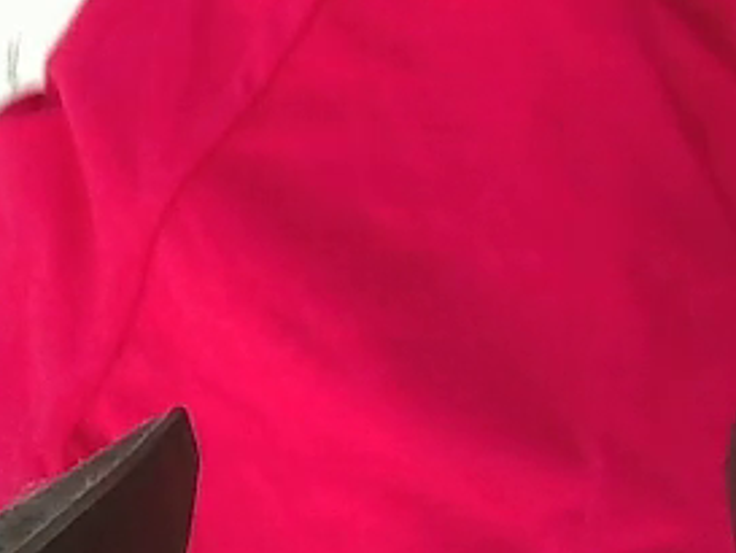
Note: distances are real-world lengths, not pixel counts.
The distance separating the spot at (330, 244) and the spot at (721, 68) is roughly 103 millimetres.
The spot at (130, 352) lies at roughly 301 millimetres from the camera.
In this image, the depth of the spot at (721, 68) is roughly 217 millimetres.
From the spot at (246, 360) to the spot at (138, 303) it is 39 millimetres.
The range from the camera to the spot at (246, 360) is 280 millimetres.
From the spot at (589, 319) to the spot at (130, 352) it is 134 millimetres.
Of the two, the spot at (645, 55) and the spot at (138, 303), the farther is the spot at (138, 303).
